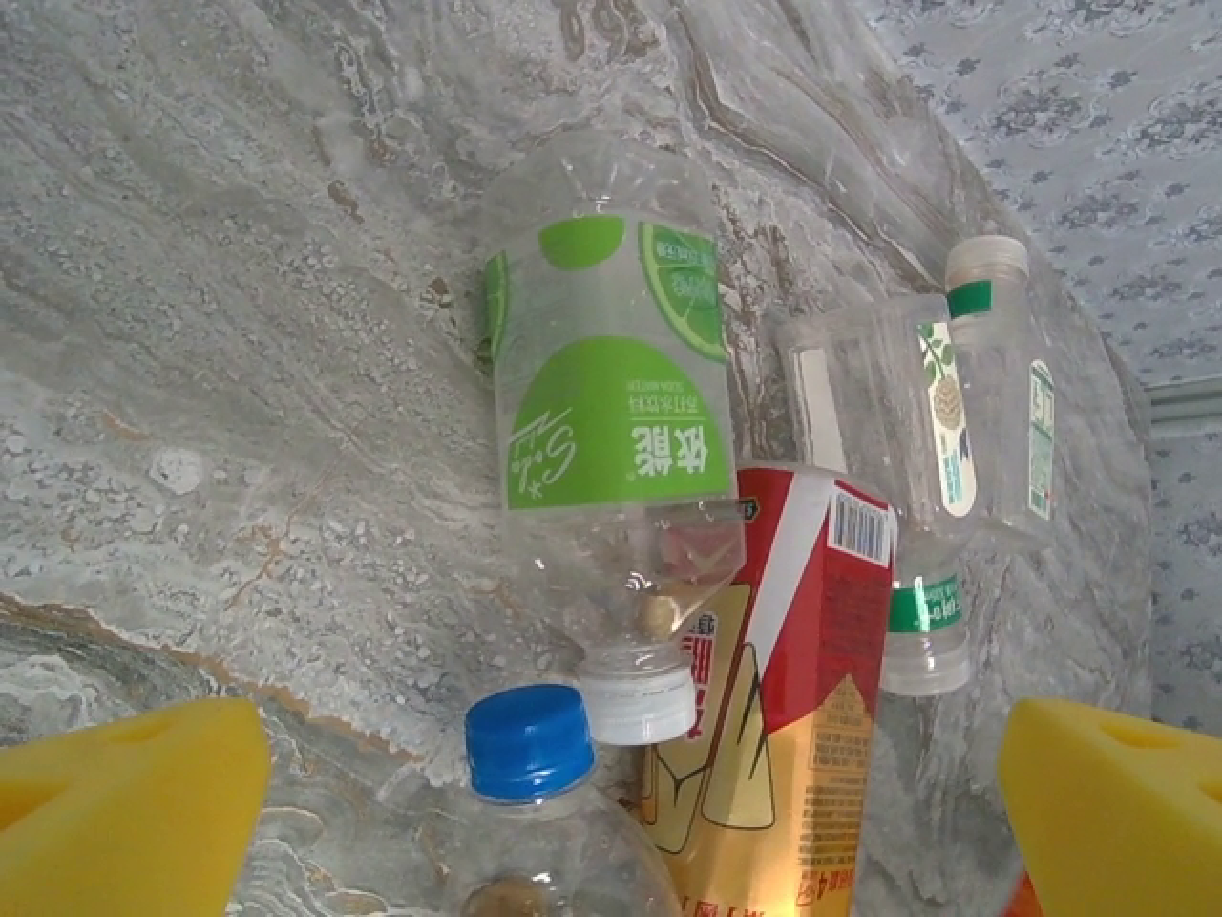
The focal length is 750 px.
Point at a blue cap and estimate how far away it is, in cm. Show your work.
Position in the image: (527, 734)
Edge pixels: (468, 754), (588, 732)
Size in pixels = √((588 - 468)² + (754 - 732)²) = 122 px
True size ≈ 2.8 cm
Depth = focal length × true size / size in pixels = 750 × 2.8 / 122 = 17.2 cm
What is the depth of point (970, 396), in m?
0.366
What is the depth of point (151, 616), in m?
0.162
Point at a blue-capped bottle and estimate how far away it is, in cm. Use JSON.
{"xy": [545, 849], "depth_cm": 21.8}
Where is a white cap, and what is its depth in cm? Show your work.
Position in the image: (634, 707)
Edge pixels: (637, 674), (638, 744)
Size in pixels = √((638 - 637)² + (744 - 674)²) = 70 px
True size ≈ 1.9 cm
Depth = focal length × true size / size in pixels = 750 × 1.9 / 70 = 20.4 cm
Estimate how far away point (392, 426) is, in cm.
20.3
